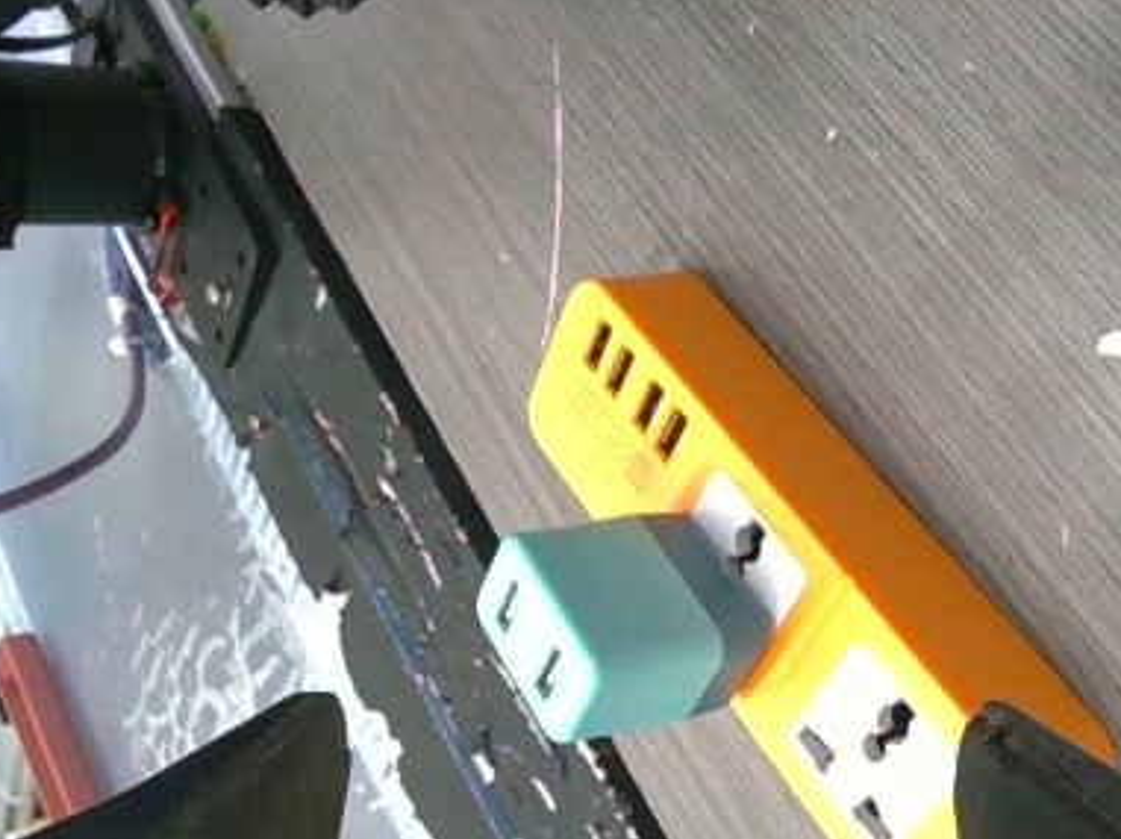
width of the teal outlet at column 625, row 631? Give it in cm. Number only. 5.4
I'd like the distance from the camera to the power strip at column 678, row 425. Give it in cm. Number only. 28.3
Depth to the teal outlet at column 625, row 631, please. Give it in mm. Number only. 247
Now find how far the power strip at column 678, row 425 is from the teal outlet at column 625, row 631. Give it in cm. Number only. 5.8
